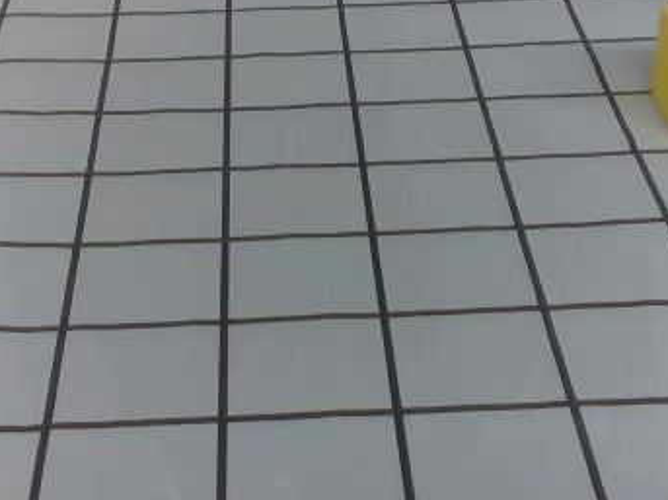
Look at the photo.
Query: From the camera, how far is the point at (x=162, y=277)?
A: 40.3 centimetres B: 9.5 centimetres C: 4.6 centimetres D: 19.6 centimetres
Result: A
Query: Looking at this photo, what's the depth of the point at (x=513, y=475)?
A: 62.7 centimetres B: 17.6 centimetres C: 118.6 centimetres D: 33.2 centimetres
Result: D
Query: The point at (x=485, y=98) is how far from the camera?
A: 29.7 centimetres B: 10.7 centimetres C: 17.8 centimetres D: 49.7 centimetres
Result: D
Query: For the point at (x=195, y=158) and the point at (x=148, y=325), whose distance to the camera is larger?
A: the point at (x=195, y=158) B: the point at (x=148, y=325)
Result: A
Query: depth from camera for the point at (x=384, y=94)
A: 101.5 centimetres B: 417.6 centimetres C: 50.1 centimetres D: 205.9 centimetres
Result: C
